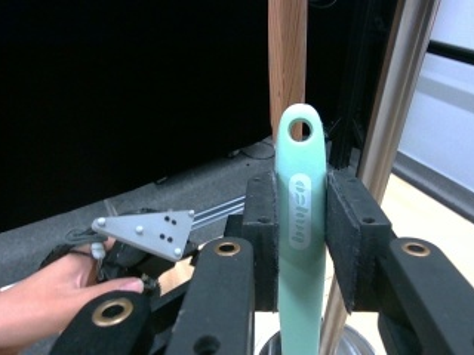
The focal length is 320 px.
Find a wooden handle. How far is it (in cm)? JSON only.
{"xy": [279, 46], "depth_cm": 16.2}
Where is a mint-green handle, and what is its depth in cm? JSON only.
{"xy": [301, 156], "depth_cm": 10.1}
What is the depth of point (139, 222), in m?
0.264
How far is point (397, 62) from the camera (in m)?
0.142
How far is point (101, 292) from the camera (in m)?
0.257
